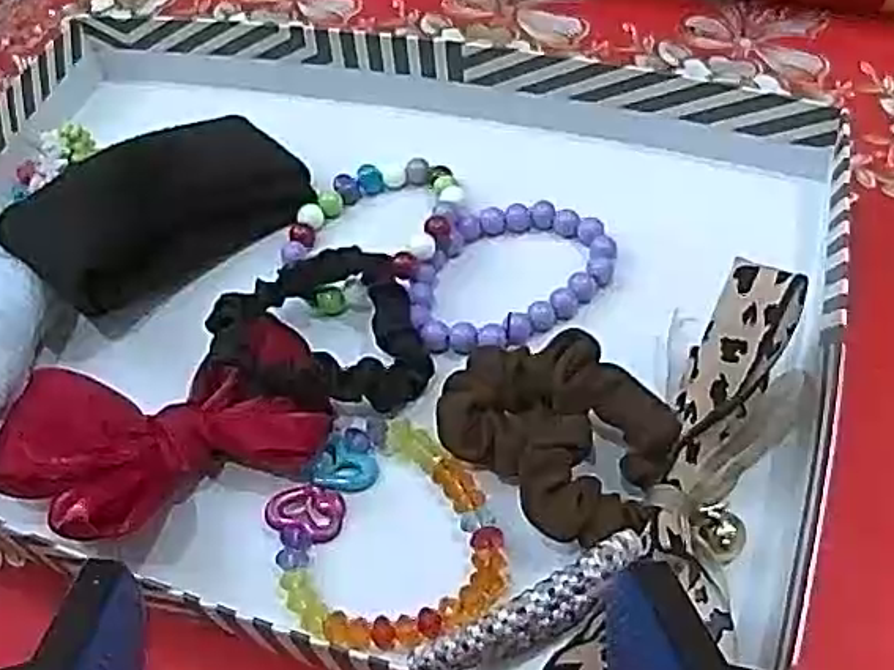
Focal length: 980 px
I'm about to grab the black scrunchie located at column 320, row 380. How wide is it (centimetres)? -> To fit around the black scrunchie located at column 320, row 380, the fingers should spread 5.7 centimetres.
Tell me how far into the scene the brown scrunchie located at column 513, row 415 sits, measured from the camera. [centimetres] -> Measured from the camera, the brown scrunchie located at column 513, row 415 is 27.6 centimetres away.
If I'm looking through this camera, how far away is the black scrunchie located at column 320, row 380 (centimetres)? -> Relative to the camera, the black scrunchie located at column 320, row 380 sits at a depth of 29.1 centimetres.
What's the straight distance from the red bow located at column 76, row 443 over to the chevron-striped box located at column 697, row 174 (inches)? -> The distance from the red bow located at column 76, row 443 to the chevron-striped box located at column 697, row 174 is 9.3 inches.
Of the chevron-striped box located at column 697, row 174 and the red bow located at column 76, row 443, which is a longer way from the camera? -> Of the chevron-striped box located at column 697, row 174 and the red bow located at column 76, row 443, the one with the larger depth is the chevron-striped box.
